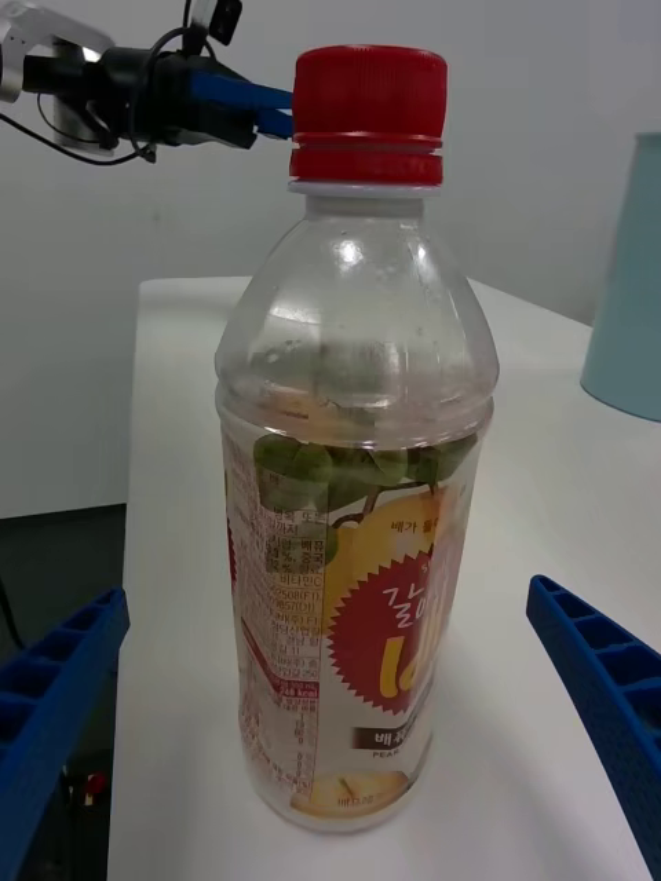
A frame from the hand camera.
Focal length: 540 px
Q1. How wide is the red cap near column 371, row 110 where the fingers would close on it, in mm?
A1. 30 mm

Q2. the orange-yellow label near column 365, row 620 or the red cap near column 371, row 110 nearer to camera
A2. the red cap

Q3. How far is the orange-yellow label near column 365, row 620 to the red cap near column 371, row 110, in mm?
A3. 108 mm

